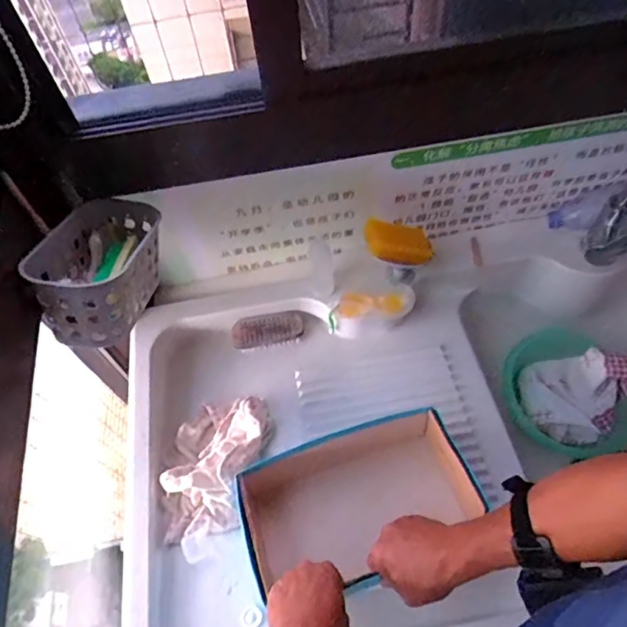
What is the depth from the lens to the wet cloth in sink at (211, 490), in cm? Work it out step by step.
Edges: (248, 396), (188, 562)
Real size parallel to the image plane: about 25.4 cm
Apparent size = sqrt((248 - 188)^2 + (562 - 396)^2) = 177 px
Focal length: about 510 px
Distance = focal length * real size / apparent size = 510 * 25.4 / 177 = 73.2 cm
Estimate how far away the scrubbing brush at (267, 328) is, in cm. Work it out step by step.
Edges: (231, 335), (304, 324)
Real size parallel to the image plane: about 12.9 cm
Apparent size = sqrt((304 - 231)^2 + (335 - 324)^2) = 74 px
Distance = focal length * real size / apparent size = 510 * 12.9 / 74 = 88.9 cm
